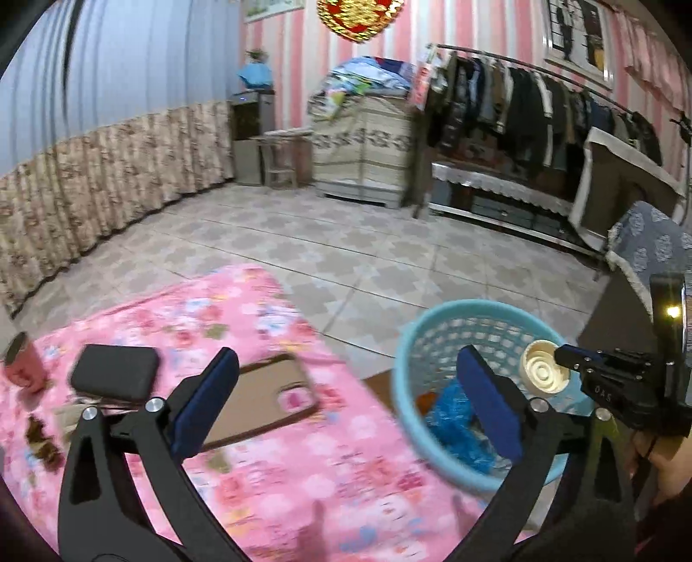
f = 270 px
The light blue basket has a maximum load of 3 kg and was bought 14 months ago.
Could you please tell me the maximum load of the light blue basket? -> 3 kg
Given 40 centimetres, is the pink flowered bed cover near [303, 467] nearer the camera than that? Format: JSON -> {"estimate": true}
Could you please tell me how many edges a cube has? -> A cube has twelve edges.
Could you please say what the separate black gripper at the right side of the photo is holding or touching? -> It is holding or touching a round, cream-coloured object.
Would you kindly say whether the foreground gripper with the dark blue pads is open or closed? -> The foreground gripper is open.
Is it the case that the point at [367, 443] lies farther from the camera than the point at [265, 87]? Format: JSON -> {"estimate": false}
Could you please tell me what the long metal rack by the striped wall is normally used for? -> It is normally used for hanging clothes.
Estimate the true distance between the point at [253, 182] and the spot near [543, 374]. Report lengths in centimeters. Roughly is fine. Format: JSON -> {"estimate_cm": 286}
